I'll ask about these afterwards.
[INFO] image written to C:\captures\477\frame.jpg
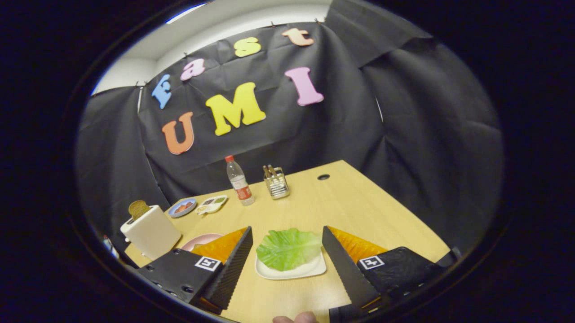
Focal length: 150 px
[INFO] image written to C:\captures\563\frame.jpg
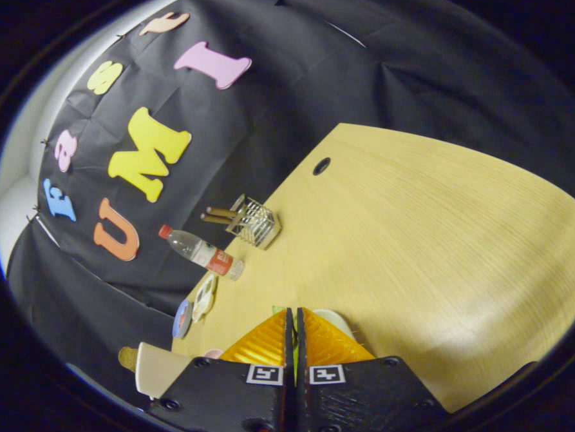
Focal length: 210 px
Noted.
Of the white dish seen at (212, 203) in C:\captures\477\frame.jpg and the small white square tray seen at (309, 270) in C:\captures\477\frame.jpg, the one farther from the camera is the white dish.
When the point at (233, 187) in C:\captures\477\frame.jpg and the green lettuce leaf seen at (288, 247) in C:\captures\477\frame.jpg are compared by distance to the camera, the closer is the green lettuce leaf seen at (288, 247) in C:\captures\477\frame.jpg.
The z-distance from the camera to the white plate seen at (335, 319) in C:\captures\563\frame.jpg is 17.8 cm.
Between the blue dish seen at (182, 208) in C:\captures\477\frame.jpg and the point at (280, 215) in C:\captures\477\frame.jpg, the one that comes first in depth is the point at (280, 215) in C:\captures\477\frame.jpg.
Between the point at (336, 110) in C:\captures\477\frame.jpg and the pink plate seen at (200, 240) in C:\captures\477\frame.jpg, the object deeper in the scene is the point at (336, 110) in C:\captures\477\frame.jpg.
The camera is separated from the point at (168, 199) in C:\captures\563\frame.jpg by 76.2 cm.
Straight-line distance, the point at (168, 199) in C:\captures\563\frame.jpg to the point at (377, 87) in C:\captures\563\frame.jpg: 97.9 cm.
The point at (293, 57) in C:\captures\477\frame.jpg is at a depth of 73.0 cm.
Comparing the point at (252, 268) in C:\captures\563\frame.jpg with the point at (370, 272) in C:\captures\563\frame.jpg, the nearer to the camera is the point at (370, 272) in C:\captures\563\frame.jpg.
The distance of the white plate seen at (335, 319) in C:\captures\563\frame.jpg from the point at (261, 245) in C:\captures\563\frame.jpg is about 28.1 cm.
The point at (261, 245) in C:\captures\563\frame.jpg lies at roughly 43.5 cm from the camera.
